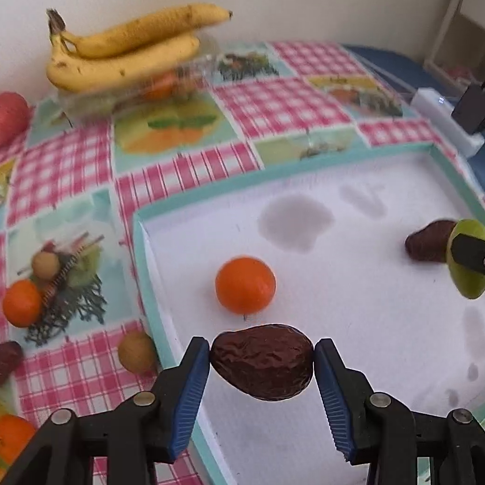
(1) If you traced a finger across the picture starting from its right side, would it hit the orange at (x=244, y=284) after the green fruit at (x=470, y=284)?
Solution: yes
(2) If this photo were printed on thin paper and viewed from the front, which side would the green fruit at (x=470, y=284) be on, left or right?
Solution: right
